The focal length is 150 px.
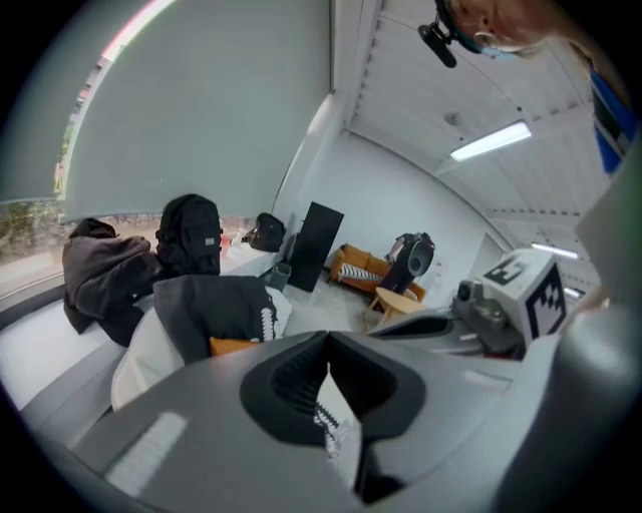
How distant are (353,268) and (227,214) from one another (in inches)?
79.98

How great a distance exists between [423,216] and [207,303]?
11.633 feet

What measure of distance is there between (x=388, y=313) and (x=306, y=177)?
177.0 centimetres

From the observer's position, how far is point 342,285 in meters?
2.606

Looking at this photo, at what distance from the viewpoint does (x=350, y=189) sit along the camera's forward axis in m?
2.689

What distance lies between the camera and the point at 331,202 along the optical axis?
273.9 cm

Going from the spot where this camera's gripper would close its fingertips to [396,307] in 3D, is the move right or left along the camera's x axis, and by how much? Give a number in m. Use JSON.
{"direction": "right", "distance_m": 0.660}

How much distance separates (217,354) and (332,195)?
2.795 m

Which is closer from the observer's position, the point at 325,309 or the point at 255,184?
the point at 255,184

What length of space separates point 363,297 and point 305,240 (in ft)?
4.880

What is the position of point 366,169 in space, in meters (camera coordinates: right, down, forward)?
(0.797, -1.673, 2.611)

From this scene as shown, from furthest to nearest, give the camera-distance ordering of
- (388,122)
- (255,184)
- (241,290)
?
(388,122) > (255,184) > (241,290)

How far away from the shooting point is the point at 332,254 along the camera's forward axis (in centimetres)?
294.0

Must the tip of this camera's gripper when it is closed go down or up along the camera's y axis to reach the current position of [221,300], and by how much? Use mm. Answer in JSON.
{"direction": "down", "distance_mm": 112}

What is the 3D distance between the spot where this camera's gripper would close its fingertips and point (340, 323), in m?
1.623

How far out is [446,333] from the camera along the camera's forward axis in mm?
99

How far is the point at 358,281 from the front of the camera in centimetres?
234.6

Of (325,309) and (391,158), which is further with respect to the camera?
(391,158)

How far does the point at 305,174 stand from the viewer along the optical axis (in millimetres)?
1684

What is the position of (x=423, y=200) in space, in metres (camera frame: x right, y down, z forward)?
(2.049, -1.167, 2.714)

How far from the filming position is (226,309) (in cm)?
49.9

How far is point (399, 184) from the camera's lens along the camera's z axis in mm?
2661

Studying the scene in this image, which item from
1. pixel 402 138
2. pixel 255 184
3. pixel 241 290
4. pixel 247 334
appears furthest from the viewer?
pixel 402 138

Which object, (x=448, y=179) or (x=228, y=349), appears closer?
(x=228, y=349)

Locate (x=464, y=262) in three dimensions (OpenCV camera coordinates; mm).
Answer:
(3466, 126, 2964)

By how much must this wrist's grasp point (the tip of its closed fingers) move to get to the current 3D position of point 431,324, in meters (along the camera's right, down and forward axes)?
(0.101, 0.015, 0.018)

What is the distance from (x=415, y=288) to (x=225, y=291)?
2.992 metres
